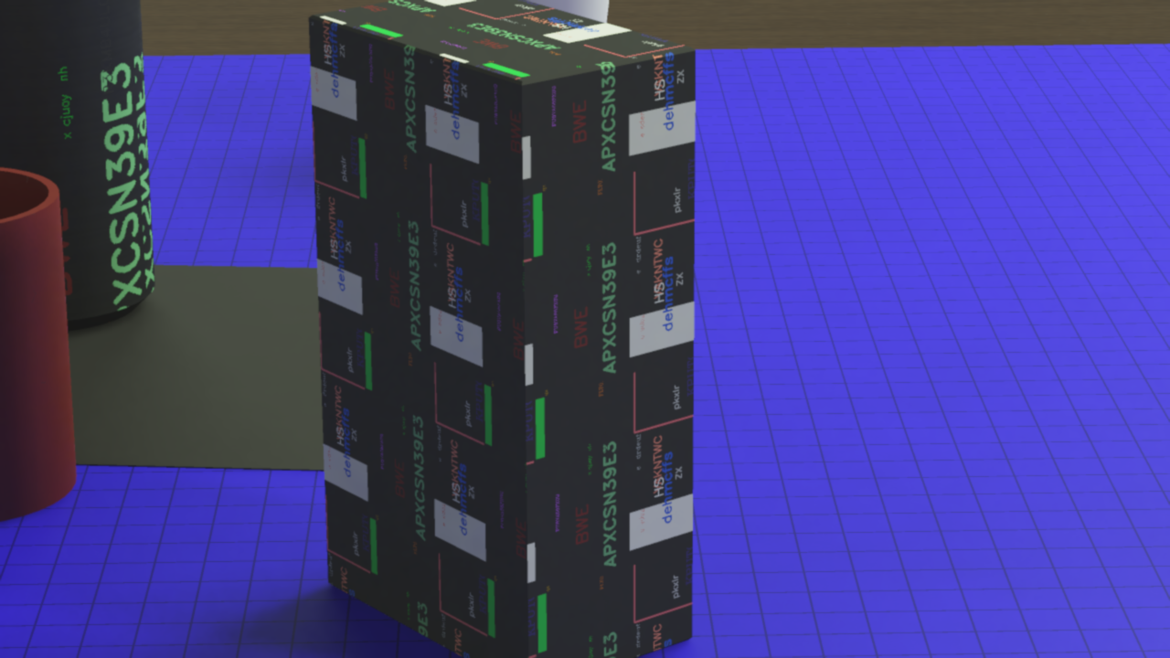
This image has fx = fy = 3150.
> What's the camera's distance to the box seen at (506, 323) (mm)?
Depth: 811 millimeters.
> Using depth, how far is pixel (43, 241) from the box seen at (506, 323) (mm)?
I get 196 millimeters.
> dist pixel (532, 302) to pixel (439, 418) (mm)?
I'd say 57 millimeters.
> Depth reading at pixel (43, 241) (mm)?
Estimated at 943 millimeters.
> Would you say pixel (876, 33) is behind pixel (997, 562), depth-wise, from the camera's view? Write 1 for yes and 0 for no.
1
> Estimate the distance between the camera and pixel (439, 418). [mm]
Approximately 845 millimeters.
> In terms of distance to the camera, which is greater: pixel (698, 281) or pixel (532, 302)?
It would be pixel (698, 281).
> I'd like the distance from the camera to pixel (155, 187). [mm]
Pixel (155, 187) sits about 1297 millimeters away.
